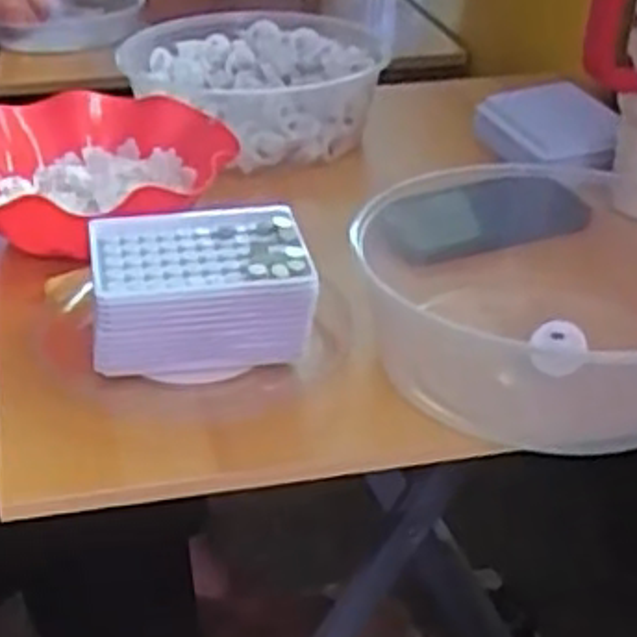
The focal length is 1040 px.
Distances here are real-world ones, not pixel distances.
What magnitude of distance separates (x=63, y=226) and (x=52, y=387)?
137 mm

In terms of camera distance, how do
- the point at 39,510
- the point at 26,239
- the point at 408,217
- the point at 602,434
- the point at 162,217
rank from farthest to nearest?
the point at 408,217, the point at 26,239, the point at 162,217, the point at 602,434, the point at 39,510

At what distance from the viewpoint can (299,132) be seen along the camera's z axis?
3.280 ft

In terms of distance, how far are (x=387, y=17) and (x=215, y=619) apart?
129.8cm

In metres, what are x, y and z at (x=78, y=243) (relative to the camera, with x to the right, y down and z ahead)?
(-0.176, -0.054, 0.755)

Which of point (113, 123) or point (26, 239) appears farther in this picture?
point (113, 123)

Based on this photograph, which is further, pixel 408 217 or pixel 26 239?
pixel 408 217

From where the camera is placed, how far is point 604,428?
616 mm

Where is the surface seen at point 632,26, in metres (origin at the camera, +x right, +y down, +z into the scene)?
(0.251, -0.233, 0.898)

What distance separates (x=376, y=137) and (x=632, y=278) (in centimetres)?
47.8

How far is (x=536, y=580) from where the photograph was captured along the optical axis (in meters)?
1.226

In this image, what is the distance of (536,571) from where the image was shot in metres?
1.230

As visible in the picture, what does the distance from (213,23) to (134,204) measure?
1.541 ft

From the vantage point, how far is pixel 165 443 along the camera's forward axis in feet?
1.915

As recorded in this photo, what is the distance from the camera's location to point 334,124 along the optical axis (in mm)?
994

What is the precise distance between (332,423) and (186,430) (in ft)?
0.280

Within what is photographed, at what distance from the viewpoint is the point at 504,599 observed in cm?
122.6

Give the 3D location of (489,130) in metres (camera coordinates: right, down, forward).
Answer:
(0.172, -0.189, 1.109)

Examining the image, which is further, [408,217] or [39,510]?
[408,217]

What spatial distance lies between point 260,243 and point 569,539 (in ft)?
2.358

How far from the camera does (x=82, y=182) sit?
2.938 feet

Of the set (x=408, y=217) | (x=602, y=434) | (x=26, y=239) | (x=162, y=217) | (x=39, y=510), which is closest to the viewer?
(x=39, y=510)

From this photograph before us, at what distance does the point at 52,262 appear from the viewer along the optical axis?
78.6cm
